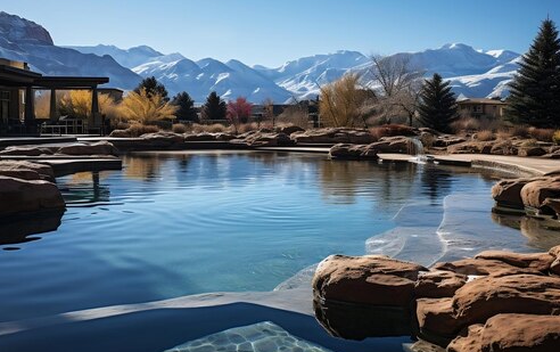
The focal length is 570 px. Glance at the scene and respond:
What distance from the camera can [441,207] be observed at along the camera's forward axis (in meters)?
9.71

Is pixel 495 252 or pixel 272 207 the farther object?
pixel 272 207

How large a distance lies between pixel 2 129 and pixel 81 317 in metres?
23.2

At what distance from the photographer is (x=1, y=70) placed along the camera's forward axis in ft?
77.1

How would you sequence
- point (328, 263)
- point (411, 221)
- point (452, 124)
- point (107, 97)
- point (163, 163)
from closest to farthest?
point (328, 263), point (411, 221), point (163, 163), point (452, 124), point (107, 97)

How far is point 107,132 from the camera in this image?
1327 inches

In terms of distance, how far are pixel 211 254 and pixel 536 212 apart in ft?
17.8

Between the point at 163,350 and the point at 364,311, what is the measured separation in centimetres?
167

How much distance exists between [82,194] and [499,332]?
941cm

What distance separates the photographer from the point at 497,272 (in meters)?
4.59

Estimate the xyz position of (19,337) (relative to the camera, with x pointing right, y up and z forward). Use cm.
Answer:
(-187, -116, 403)

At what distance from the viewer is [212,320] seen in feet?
14.6

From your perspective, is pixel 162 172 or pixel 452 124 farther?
pixel 452 124

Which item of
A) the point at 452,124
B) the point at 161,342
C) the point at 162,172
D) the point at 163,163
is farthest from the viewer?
the point at 452,124

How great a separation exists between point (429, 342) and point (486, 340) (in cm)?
64

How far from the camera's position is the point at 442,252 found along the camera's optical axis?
626 centimetres

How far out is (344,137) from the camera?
2889cm

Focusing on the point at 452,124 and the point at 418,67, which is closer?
the point at 452,124

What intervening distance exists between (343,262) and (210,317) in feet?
4.31

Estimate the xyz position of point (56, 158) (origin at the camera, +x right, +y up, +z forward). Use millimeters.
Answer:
(-6378, 487, 15973)

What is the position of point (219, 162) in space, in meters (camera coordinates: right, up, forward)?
(-2.16, 0.48, 19.98)

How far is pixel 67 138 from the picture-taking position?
24094 millimetres

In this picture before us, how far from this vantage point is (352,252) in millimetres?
6641
